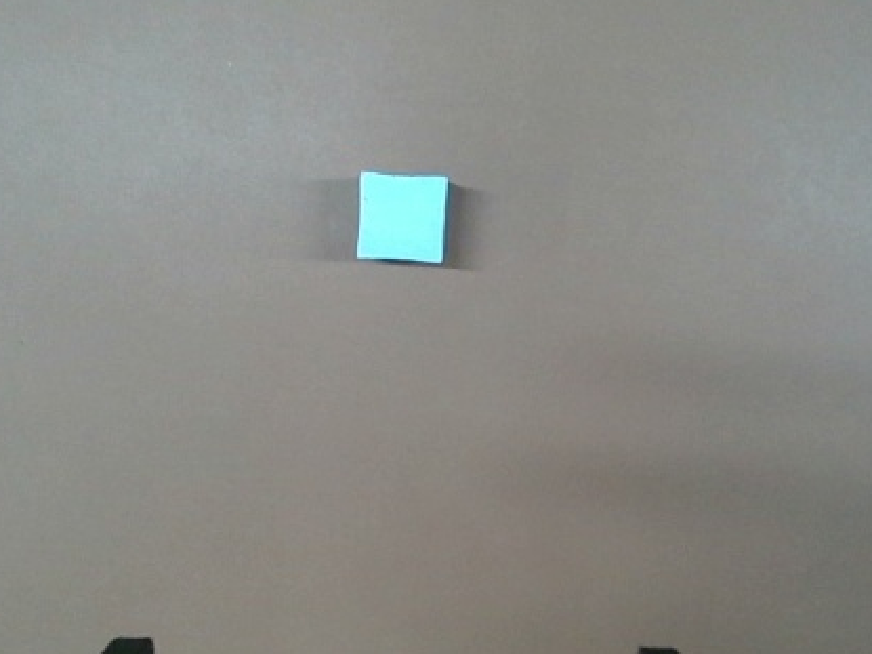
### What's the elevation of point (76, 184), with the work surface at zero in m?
0.000

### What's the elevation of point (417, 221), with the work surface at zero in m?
0.051

